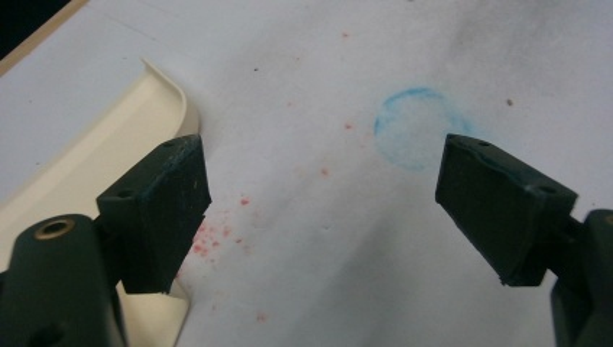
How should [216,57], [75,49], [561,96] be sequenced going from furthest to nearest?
[75,49]
[216,57]
[561,96]

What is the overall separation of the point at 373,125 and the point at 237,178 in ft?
0.262

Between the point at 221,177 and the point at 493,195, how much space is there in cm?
13.9

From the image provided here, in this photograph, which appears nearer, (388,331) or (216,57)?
(388,331)

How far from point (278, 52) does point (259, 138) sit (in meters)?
0.069

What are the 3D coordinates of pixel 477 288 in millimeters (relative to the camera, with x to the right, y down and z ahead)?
(66, 44, 119)

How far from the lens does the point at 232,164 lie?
0.181m

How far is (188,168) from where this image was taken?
96 mm

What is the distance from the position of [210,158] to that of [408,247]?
0.122 m

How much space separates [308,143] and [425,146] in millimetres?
60

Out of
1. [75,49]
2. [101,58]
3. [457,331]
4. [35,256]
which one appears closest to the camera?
[35,256]

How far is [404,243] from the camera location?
5.30 inches

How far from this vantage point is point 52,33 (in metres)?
0.333

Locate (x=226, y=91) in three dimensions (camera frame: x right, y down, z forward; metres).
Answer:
(-0.053, -0.055, 0.211)

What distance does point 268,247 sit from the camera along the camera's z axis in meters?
0.152

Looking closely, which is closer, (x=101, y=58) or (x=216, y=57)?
(x=216, y=57)

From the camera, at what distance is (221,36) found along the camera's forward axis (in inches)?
9.51

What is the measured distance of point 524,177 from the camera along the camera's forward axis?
7.1cm

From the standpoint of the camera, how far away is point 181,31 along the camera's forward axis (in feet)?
0.862

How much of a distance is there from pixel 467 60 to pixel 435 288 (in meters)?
0.121

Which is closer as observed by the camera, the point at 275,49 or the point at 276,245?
the point at 276,245

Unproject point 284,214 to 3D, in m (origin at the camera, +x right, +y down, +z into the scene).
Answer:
(-0.010, 0.021, 0.157)

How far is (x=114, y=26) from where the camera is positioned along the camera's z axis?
0.988ft
